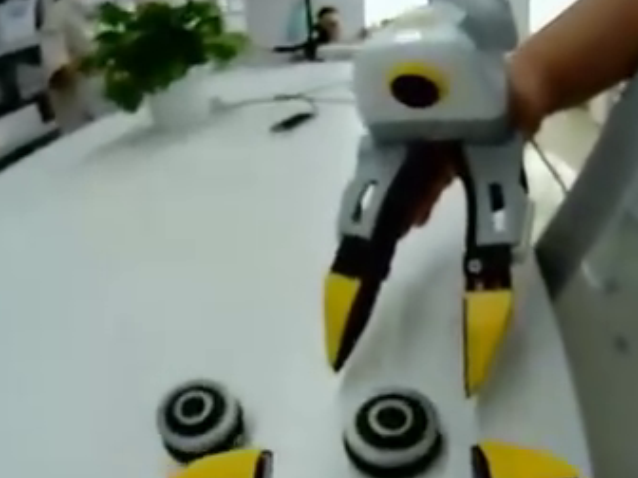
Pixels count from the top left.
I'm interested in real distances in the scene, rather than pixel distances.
From the spot at [468, 277] to the spot at [367, 217] it is 0.062 meters.
The estimated depth of the spot at [27, 308] from the camera is 0.292 meters.
The spot at [591, 44] sits 0.211 meters from the camera.
Relative to the camera, the spot at [625, 97] sits at a depth of 0.222 meters.
The actual distance between the spot at [625, 97] and the spot at [340, 90] is close to 0.839 meters.
The distance separating the spot at [447, 420] and the spot at [591, 44] is roughly 0.262 meters.
